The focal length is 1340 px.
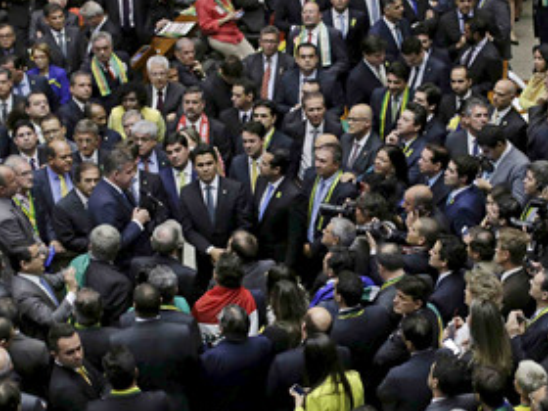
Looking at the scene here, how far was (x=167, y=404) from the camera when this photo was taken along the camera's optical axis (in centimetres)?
659

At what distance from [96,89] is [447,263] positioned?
4307 mm

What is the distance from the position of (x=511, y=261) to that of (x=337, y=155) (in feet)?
5.84

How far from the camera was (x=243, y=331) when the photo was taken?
6981 mm

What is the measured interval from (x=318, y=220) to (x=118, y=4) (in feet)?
13.4

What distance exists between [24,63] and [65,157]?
2.32 m

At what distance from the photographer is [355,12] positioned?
1158 centimetres

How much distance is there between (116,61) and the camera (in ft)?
35.9

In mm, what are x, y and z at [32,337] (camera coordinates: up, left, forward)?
(-729, 1331, 7458)

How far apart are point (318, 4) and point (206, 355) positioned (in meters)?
5.40

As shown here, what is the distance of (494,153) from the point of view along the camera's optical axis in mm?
8910

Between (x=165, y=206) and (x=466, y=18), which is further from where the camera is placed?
(x=466, y=18)

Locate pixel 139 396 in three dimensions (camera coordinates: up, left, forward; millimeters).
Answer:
(-925, 648, 6518)

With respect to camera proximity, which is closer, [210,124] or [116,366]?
[116,366]

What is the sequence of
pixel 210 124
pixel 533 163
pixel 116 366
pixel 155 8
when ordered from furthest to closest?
pixel 155 8
pixel 210 124
pixel 533 163
pixel 116 366

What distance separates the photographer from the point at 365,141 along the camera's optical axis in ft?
30.9

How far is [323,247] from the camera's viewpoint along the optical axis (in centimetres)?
895

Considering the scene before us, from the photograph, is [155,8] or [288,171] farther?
[155,8]

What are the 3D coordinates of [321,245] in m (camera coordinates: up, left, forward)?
(-0.27, -0.32, 8.93)

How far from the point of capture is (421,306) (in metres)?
7.15

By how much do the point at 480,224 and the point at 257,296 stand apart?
147 cm

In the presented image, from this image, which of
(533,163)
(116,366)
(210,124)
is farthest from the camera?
(210,124)

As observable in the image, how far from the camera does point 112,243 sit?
7943 mm
